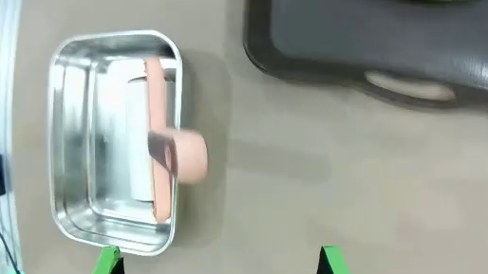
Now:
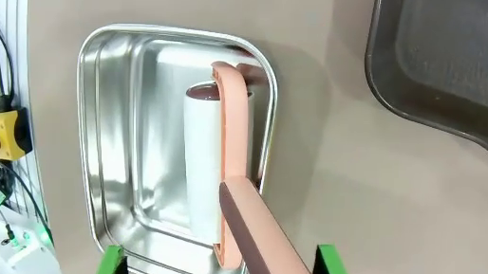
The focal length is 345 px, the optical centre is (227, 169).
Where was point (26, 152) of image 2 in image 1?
[0, 194]
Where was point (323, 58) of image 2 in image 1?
[222, 55]
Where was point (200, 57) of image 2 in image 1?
[135, 64]
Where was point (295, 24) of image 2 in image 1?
[202, 35]
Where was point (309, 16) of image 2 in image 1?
[211, 28]
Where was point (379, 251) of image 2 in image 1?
[295, 208]
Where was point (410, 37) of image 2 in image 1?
[282, 28]
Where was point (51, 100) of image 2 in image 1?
[27, 118]
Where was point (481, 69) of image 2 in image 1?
[342, 40]
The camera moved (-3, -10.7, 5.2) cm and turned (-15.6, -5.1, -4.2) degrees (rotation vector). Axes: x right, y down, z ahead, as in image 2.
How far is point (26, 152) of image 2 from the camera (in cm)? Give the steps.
Match in image 1: (0, 194)
Lens distortion: too large to triangulate
Depth by eye ≈ 51.5 cm
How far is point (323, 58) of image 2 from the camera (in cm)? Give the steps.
Match in image 1: (222, 55)
Lens distortion: too large to triangulate
Depth by eye ≈ 20.6 cm
